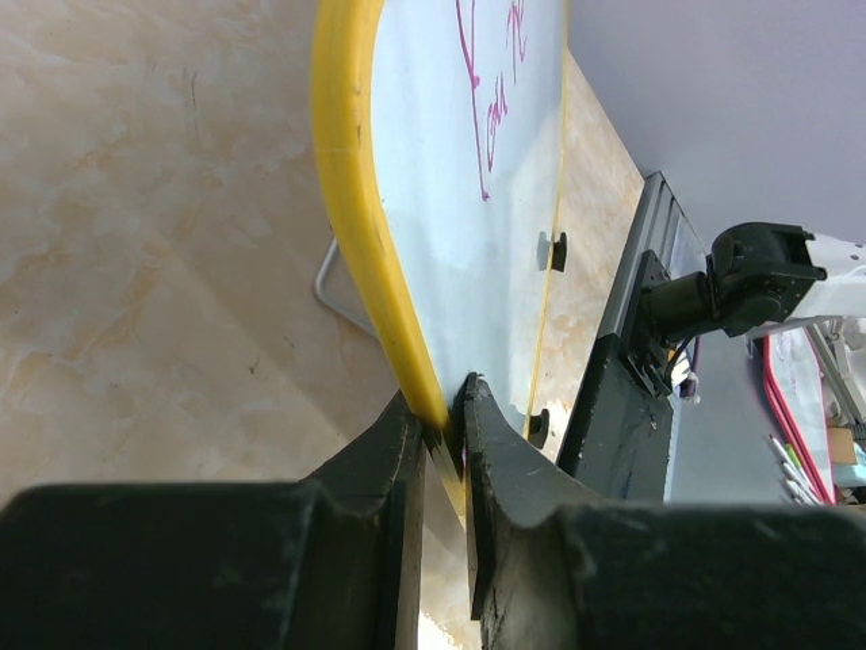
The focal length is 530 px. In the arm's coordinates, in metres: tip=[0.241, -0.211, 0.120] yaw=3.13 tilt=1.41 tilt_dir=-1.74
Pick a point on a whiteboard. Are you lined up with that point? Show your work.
Whiteboard: at (467, 71)
Going straight down, the gripper lands at: (269, 458)
Error right in the image ≈ -0.040 m, ignoring height (the point only appears right of the landing spot because of the viewpoint)
Error up in the image ≈ 0.052 m
Image right, in the arm's axes = (cos(yaw), sin(yaw)) = (cos(3.13), sin(3.13)) = (-1.000, 0.012)
Image up, in the arm's axes = (-sin(yaw), cos(yaw)) = (-0.012, -1.000)
Move = error right × image right + error up × image up = -0.040 × (-1.000, 0.012) + 0.052 × (-0.012, -1.000) = (0.039, -0.052) m
Target = tip + move = (0.241, -0.211) + (0.039, -0.052) = (0.280, -0.263) m
Length of the move = √(0.039² + (-0.052)²) = 0.065 m
Lined up (within 0.02 m)? 0.065 ≥ 0.02, so no
